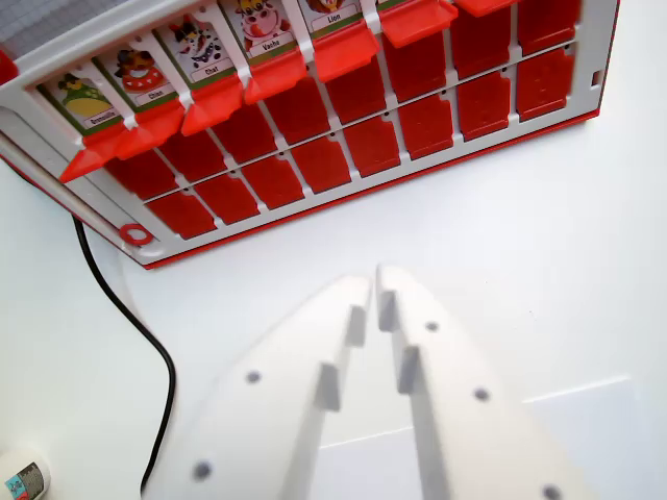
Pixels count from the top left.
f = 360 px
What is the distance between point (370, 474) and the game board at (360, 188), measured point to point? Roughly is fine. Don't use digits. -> nineteen centimetres
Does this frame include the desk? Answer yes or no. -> yes
